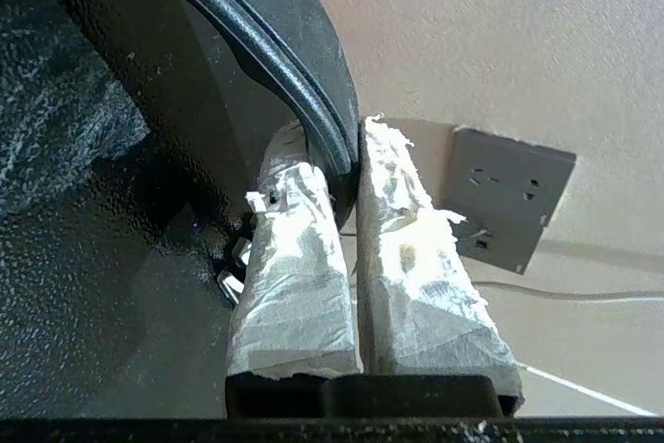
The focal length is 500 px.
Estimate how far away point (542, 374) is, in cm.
65.3
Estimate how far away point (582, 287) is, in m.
0.49
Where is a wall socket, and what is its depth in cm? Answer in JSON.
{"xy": [507, 174], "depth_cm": 41.6}
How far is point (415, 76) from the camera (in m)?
0.39
